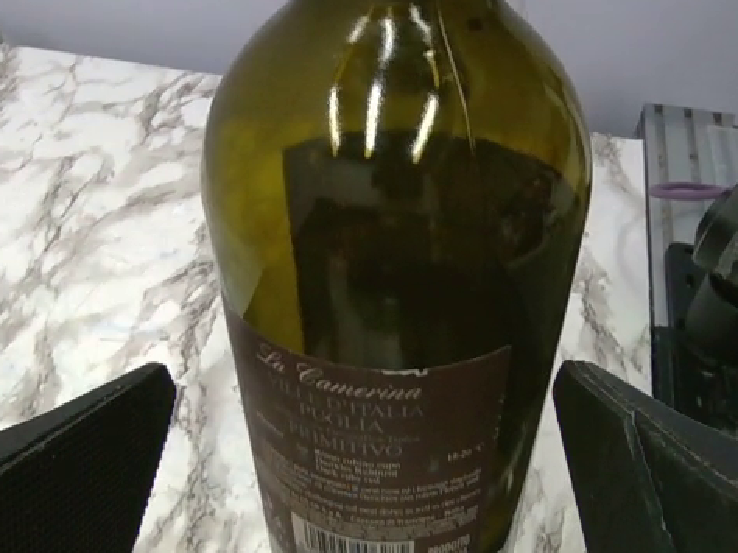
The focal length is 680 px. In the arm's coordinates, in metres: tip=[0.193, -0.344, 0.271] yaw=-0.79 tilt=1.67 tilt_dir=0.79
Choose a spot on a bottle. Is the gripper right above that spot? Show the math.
Bottle: at (396, 167)
Going straight down, the gripper lands at: (362, 378)
Offset right in the image ≈ 0.006 m
Offset up in the image ≈ -0.011 m (as if seen from straight overhead; perspective puts the point's pixel above the landing spot)
Image right, in the arm's axes = (cos(yaw), sin(yaw)) = (cos(-0.79), sin(-0.79)) = (0.704, -0.710)
Image up, in the arm's axes = (-sin(yaw), cos(yaw)) = (0.710, 0.704)
Move = offset right * image right + offset up * image up = 0.006 * (0.704, -0.710) + (-0.011) * (0.710, 0.704) = (-0.004, -0.012) m
New position = tip + move = (0.193, -0.344) + (-0.004, -0.012) = (0.189, -0.356) m
Distance to move = sqrt((-0.004)^2 + (-0.012)^2) = 0.013 m
Lined up (within 0.02 m)? 0.013 < 0.02, so yes
